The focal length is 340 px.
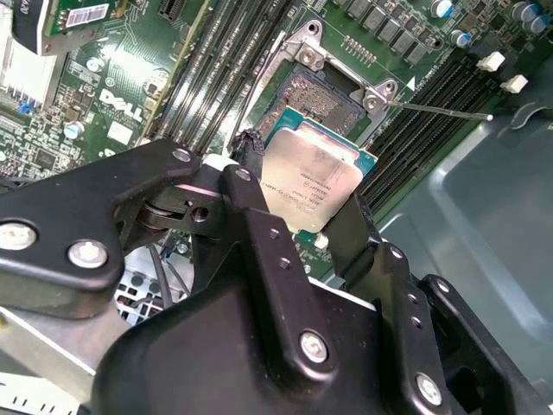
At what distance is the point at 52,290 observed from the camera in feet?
0.184

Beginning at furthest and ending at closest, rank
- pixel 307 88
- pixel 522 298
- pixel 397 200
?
pixel 397 200, pixel 307 88, pixel 522 298

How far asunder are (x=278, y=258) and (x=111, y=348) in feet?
0.127

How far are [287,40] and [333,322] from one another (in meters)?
0.158

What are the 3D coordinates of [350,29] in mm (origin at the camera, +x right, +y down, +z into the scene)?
(41, -95, 185)

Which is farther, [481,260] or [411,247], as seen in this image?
[411,247]

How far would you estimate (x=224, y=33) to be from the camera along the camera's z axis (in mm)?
184

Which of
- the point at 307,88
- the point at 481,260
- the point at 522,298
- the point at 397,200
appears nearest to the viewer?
the point at 522,298

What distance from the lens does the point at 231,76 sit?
0.196m

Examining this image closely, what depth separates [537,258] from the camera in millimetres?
153

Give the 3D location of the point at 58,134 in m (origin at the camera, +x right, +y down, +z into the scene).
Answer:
(-0.140, -0.045, 0.218)

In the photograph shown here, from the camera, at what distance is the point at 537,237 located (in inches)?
6.20

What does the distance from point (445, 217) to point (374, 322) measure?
14.3cm

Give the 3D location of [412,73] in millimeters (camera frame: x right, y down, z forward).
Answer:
(80, -76, 198)

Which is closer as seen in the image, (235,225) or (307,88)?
(235,225)

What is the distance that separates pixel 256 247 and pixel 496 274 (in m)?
0.141

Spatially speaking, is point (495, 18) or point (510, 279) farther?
point (495, 18)

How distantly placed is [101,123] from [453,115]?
216mm

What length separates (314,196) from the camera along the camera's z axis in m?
0.154

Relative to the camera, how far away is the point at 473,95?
0.202 meters

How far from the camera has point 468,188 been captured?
0.677 feet

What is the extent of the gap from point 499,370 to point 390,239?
15.5cm

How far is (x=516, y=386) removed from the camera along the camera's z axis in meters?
0.087
